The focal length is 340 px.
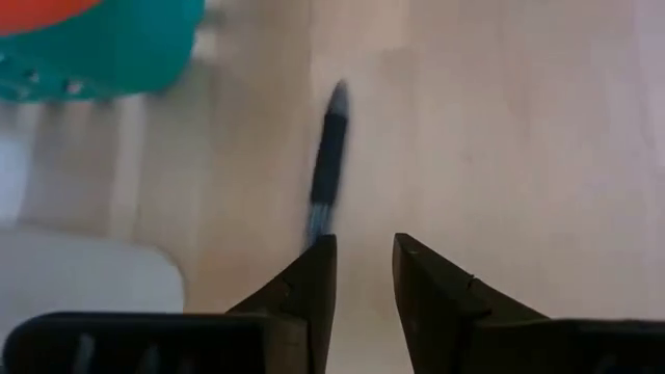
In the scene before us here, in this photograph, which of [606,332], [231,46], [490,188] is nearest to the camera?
[606,332]

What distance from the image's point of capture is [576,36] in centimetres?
14.6

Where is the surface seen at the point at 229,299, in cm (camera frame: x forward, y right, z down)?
(14.5, -4.6, 4.7)

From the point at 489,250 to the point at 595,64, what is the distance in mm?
93

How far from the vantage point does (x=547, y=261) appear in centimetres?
13.3

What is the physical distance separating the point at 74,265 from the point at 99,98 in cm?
7.9

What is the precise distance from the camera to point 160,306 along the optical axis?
5.73 inches

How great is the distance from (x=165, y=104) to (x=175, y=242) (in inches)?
2.66

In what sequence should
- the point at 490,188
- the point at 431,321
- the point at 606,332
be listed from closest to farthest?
the point at 606,332 < the point at 431,321 < the point at 490,188

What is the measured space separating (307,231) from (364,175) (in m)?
0.035

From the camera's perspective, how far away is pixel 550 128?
0.141 m

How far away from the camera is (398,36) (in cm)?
15.6

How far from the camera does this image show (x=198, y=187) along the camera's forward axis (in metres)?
0.154

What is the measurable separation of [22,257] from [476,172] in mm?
211

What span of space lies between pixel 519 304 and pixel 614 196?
0.107m

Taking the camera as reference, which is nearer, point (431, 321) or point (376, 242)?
point (431, 321)

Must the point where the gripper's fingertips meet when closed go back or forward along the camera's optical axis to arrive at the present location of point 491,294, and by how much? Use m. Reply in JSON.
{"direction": "back", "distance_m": 0.043}

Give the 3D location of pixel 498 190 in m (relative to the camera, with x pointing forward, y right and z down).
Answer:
(0.139, 0.068, 0.000)

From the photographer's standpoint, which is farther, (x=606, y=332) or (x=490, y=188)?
(x=490, y=188)

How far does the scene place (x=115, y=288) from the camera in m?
0.149

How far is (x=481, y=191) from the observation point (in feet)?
0.460

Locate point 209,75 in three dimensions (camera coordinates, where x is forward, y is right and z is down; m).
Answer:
(0.164, -0.062, -0.056)

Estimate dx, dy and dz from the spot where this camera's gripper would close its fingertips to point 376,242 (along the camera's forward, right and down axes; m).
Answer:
(0.032, 0.007, 0.003)

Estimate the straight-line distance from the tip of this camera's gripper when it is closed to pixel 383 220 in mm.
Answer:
35

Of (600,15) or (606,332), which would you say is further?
(600,15)

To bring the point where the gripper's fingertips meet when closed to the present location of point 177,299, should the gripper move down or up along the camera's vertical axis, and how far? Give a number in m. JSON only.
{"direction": "down", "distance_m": 0.028}

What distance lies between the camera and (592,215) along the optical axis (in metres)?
0.134
